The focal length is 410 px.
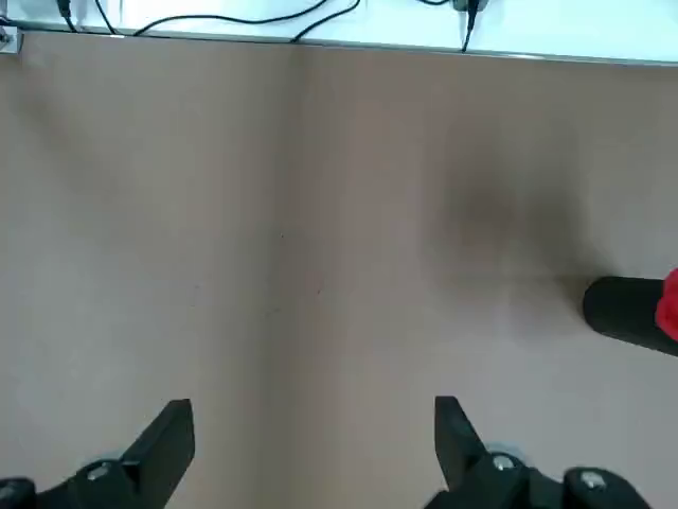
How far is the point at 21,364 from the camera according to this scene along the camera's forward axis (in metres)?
0.630

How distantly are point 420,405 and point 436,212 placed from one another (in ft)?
0.990

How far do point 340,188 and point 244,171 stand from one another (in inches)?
5.99

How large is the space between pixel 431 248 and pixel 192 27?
0.513 m

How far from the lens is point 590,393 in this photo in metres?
0.640

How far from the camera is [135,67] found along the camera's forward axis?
0.638 meters

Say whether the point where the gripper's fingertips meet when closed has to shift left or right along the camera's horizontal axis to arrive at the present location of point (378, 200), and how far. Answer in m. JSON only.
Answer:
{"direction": "right", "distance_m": 0.068}

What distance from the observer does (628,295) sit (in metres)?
0.531

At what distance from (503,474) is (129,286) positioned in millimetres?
652

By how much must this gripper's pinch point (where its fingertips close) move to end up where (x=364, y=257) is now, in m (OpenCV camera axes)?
(0.047, -0.053, 0.483)

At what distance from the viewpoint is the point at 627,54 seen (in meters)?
0.648

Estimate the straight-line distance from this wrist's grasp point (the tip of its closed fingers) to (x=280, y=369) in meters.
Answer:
0.502

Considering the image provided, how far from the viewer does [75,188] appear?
2.081 ft

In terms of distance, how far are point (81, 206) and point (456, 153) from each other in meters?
0.591

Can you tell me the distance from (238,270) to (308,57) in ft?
1.151

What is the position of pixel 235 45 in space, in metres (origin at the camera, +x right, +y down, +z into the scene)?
(-0.164, -0.331, 0.640)

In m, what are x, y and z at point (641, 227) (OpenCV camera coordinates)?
(0.476, -0.046, 0.643)

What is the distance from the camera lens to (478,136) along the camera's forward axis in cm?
64.2

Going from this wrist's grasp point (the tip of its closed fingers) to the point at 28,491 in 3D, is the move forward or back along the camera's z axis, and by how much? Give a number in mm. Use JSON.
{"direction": "back", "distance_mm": 59}

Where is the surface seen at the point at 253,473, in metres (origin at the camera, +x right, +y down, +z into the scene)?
(-0.135, 0.337, 0.634)

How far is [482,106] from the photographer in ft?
2.108

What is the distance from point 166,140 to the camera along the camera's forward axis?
0.637 m
